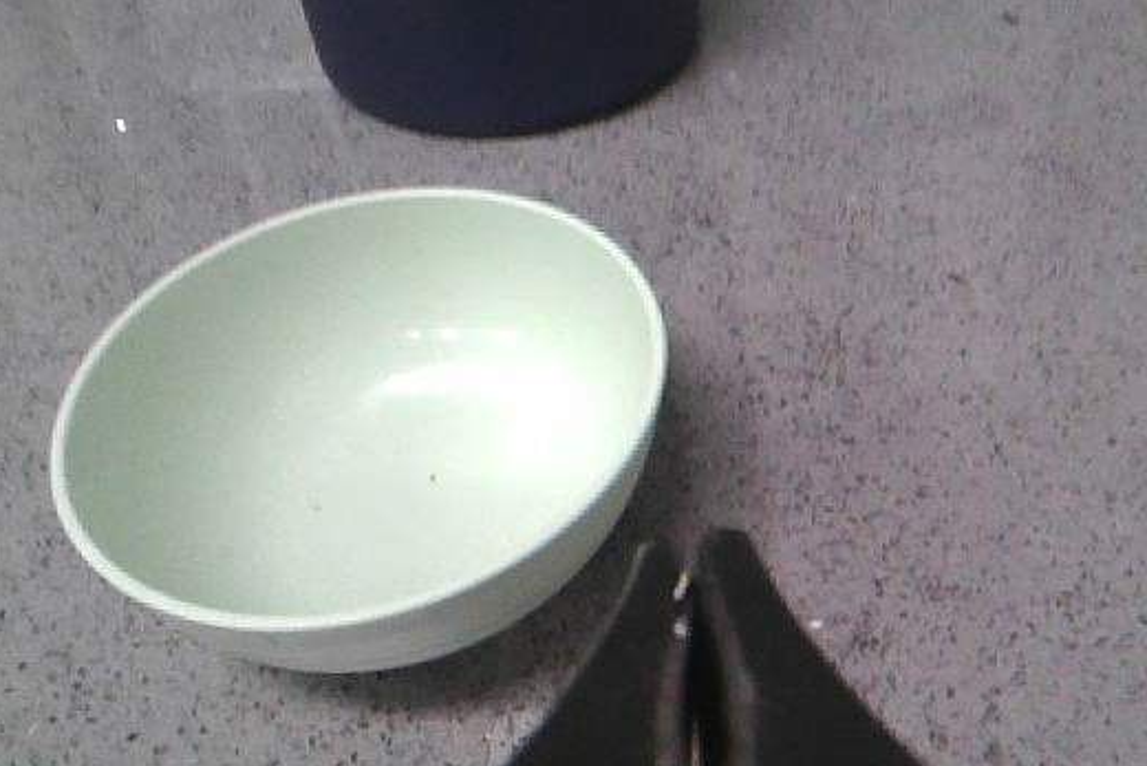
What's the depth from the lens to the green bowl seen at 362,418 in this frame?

Roughly 30.9cm.

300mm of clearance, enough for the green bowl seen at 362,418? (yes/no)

Yes.

